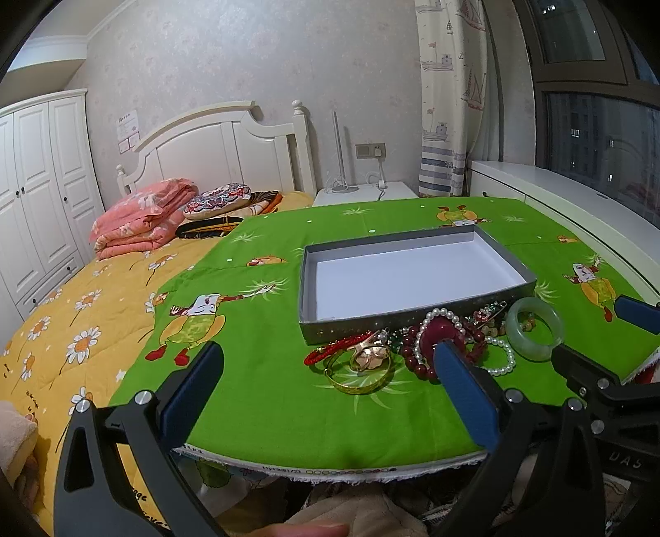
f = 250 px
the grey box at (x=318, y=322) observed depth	242mm
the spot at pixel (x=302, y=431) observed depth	177mm
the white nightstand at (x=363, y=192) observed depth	1298mm
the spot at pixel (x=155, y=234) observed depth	1109mm
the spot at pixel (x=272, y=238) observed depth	513mm
